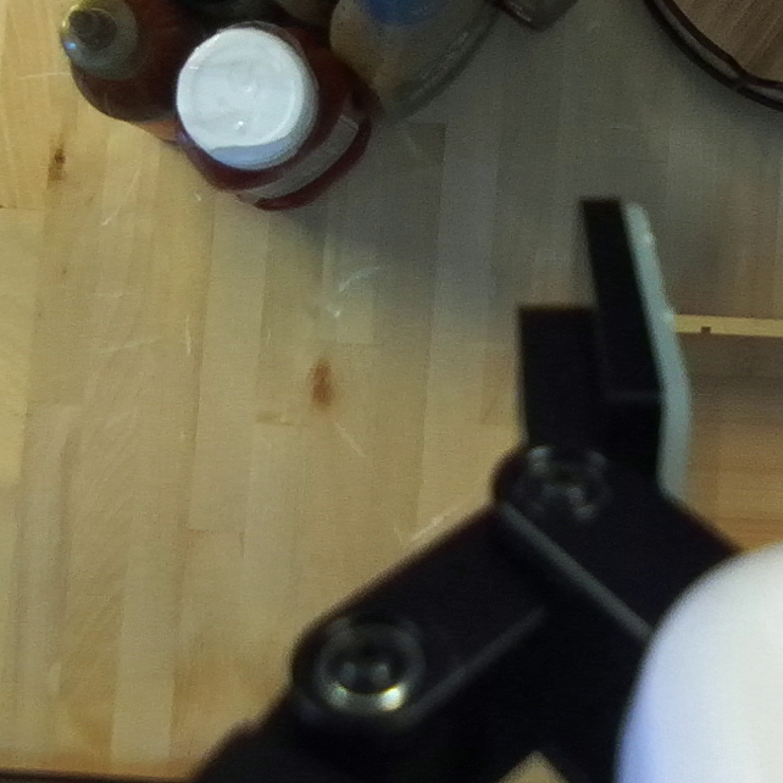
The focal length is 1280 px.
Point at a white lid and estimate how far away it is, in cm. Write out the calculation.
Pixel: (244, 85)
Edges: (188, 61), (308, 136)
Size in the image = √((308 − 188)² + (136 − 61)²) = 142 px
Physical size ≈ 5.4 cm
Depth = focal length × physical size ÷ size in the image = 1280 × 5.4 ÷ 142 = 48.7 cm
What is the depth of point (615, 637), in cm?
10.3
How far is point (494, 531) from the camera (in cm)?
11.5
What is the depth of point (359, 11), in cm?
50.2
